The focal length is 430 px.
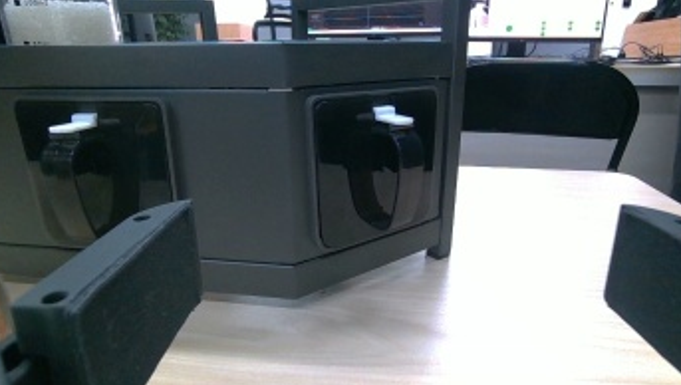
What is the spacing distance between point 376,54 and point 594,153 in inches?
36.65

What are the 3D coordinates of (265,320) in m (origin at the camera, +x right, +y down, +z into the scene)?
(-0.035, 0.060, 0.204)

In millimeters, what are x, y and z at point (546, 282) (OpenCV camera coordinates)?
(113, 49, 230)

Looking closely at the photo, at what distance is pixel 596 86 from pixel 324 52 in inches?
34.49

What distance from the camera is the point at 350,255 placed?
21.7 centimetres

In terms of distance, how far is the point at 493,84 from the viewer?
38.73 inches

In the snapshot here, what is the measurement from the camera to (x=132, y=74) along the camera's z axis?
0.188 metres

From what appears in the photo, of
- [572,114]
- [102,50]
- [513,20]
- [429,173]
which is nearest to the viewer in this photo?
[102,50]

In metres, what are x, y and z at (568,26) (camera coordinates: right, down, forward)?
(0.943, -0.685, 1.725)

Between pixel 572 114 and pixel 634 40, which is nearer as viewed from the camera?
pixel 572 114

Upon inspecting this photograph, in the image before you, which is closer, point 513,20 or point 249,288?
point 249,288

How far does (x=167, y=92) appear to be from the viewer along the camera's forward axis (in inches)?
7.36

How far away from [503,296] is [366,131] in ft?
0.364

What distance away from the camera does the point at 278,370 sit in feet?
0.558

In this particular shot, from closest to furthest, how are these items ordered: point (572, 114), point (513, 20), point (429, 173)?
1. point (429, 173)
2. point (572, 114)
3. point (513, 20)

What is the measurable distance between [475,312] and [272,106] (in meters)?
0.134

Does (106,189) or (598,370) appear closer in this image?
(598,370)

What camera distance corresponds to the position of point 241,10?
380.6 centimetres

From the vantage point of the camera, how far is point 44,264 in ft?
0.776

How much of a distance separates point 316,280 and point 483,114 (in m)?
0.923

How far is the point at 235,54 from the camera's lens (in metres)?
0.176

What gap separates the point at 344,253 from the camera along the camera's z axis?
0.703 ft

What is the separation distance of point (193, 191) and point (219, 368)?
77 mm
